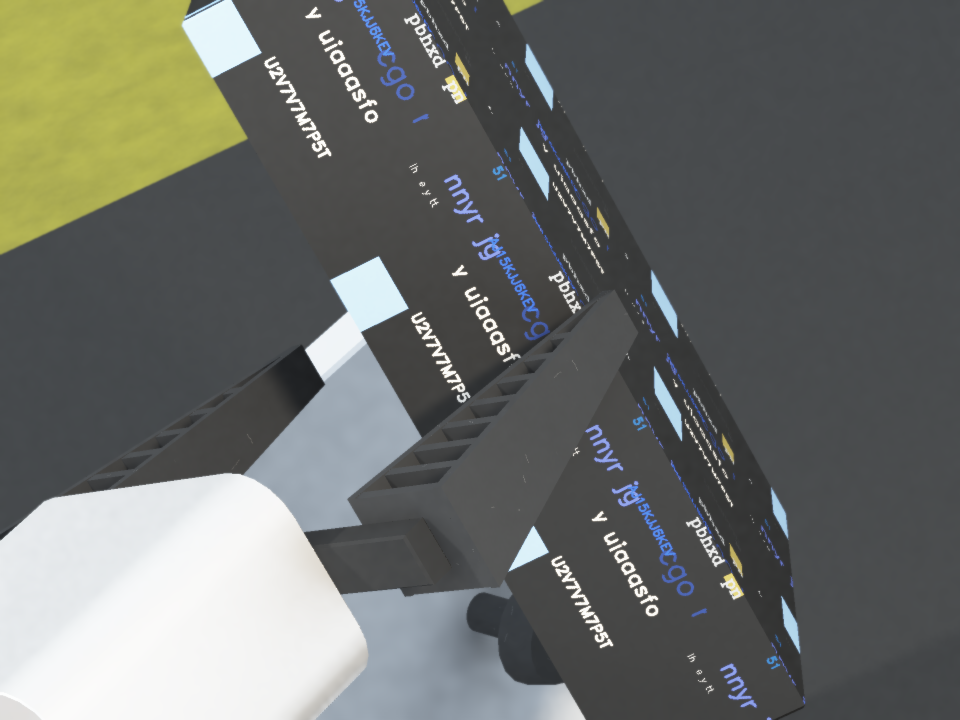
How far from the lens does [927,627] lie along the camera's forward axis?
3.429 feet

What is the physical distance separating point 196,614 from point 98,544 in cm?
3.1

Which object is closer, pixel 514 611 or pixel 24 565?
pixel 24 565

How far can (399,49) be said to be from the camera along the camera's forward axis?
698 millimetres

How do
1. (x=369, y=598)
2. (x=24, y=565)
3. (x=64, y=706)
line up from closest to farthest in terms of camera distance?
(x=64, y=706), (x=24, y=565), (x=369, y=598)

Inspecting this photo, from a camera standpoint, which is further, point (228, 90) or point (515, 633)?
point (515, 633)

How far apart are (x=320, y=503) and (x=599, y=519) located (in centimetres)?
19.2

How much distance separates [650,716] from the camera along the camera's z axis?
2.442 feet

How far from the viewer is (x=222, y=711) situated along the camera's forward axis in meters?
0.66

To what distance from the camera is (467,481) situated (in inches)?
26.00

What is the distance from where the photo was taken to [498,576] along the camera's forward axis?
2.167 ft

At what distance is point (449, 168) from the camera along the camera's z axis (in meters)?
0.71

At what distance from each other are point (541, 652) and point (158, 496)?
26.5cm

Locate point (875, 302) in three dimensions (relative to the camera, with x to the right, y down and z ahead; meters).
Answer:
(0.120, -0.017, 1.183)

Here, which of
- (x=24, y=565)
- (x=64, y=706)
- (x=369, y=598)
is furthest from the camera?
(x=369, y=598)

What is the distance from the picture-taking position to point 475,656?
3.155 feet

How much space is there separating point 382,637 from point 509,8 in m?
2.49

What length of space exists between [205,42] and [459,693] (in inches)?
11.77

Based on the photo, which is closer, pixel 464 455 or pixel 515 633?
pixel 464 455

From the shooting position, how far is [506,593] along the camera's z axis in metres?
0.97

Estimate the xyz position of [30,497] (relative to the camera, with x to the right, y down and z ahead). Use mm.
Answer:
(-143, 44, 1239)

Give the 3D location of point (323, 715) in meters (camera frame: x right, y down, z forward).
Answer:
(-0.037, 0.084, 0.925)

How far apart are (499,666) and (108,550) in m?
0.31
